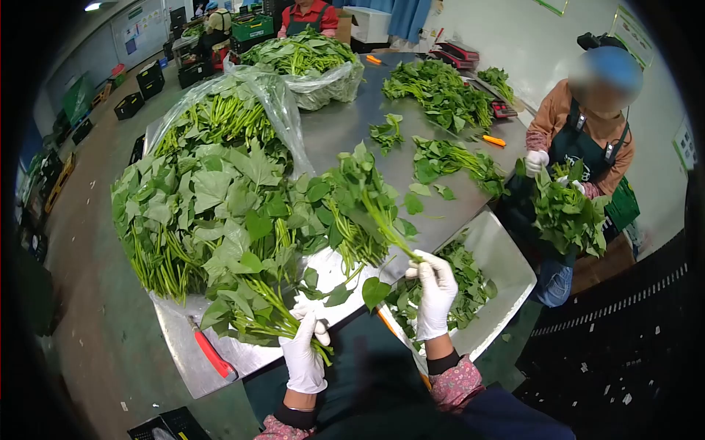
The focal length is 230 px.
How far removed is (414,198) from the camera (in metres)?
0.655

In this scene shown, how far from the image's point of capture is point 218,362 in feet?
1.150

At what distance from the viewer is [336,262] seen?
0.526 meters

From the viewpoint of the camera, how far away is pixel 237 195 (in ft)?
1.108

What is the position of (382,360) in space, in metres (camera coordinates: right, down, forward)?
(0.055, 0.332, 0.459)

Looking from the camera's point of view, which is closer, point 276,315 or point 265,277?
point 276,315

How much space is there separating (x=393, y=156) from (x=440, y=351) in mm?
658

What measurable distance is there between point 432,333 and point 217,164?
481 millimetres

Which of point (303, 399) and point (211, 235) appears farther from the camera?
point (211, 235)

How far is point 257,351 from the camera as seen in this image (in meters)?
0.401

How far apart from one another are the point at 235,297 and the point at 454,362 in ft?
1.238

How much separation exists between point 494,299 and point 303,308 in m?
0.965

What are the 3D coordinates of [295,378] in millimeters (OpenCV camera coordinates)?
(-95, 239, 270)

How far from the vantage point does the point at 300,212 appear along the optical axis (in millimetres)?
534

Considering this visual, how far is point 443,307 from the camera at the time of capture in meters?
0.329

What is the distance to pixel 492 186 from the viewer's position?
0.705 meters

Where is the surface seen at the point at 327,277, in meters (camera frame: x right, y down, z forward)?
(-0.072, 0.131, 0.504)

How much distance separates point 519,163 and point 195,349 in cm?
94.5

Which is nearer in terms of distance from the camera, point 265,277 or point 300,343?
point 300,343

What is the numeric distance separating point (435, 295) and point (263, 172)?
1.251 ft

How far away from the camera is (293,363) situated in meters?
0.281
